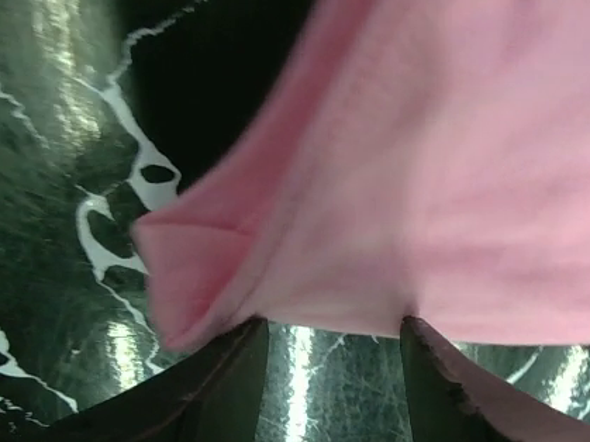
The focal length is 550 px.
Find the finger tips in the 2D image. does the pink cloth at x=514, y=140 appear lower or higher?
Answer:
higher
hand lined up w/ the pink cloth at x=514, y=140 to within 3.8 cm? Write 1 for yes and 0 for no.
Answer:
0
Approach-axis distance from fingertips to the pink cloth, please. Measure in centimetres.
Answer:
2.4 cm
